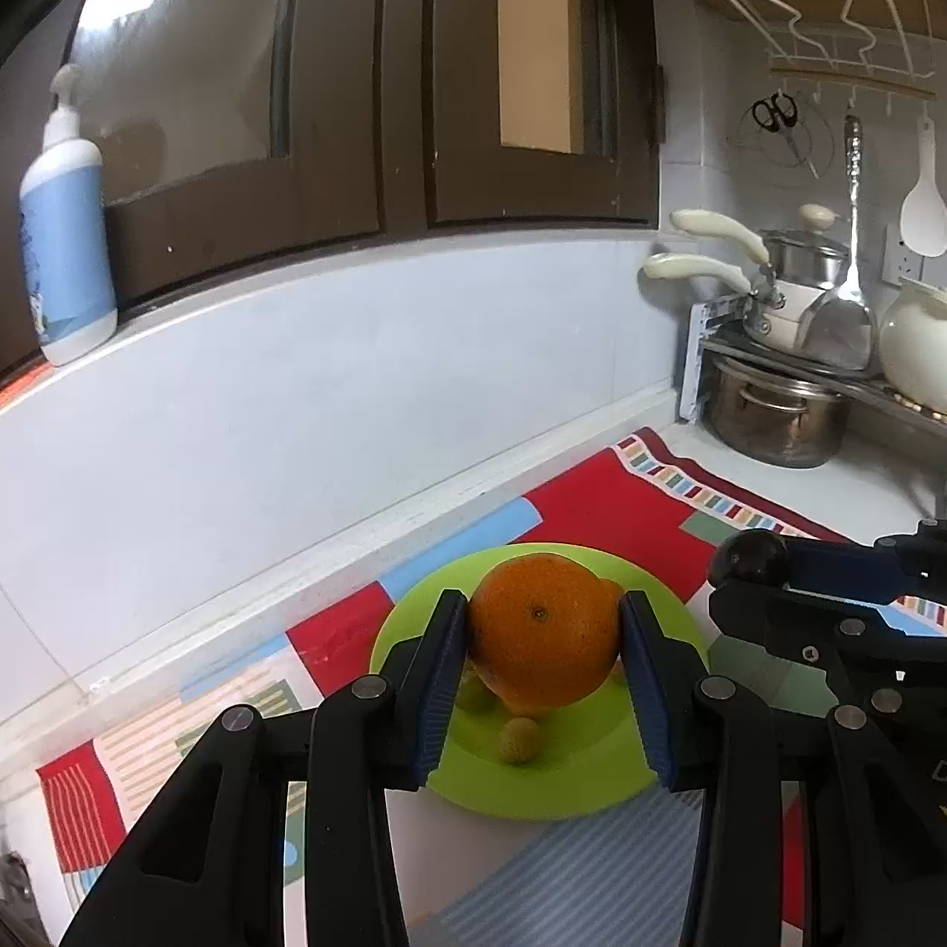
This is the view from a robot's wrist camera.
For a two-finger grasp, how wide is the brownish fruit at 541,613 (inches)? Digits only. 1.4
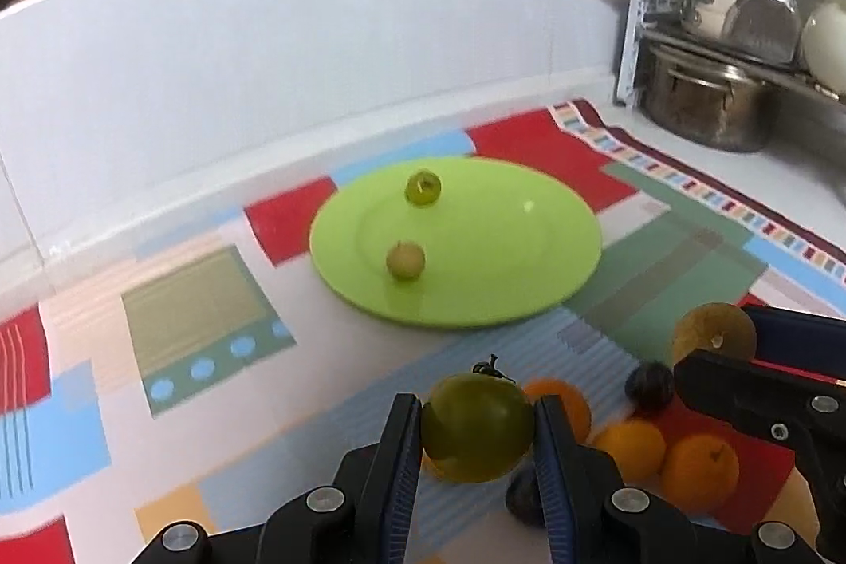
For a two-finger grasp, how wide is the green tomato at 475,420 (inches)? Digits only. 1.0
